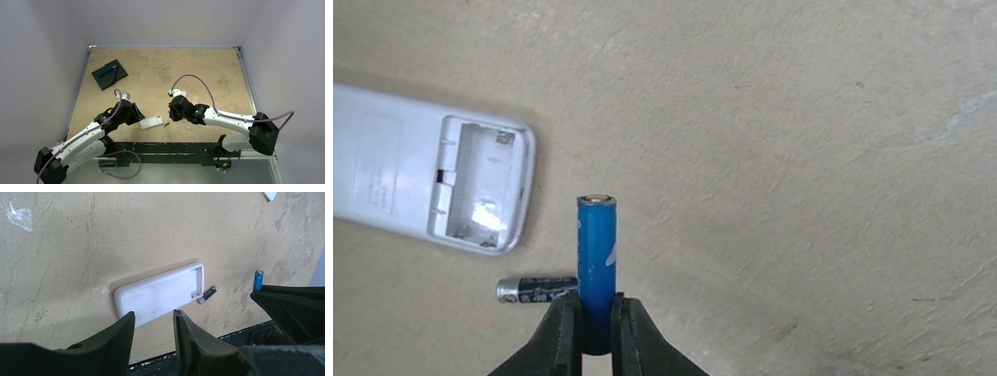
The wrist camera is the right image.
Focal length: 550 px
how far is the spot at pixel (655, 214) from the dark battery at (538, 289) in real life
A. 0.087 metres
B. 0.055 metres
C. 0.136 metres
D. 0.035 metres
B.
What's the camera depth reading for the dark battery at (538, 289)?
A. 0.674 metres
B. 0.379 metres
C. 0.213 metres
C.
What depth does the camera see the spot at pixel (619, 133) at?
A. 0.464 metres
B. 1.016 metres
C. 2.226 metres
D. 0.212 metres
D.
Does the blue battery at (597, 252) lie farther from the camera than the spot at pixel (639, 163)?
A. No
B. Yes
A.
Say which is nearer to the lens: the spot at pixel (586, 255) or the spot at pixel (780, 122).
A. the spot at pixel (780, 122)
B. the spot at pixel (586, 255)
B.
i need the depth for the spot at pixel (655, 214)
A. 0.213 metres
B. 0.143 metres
A.
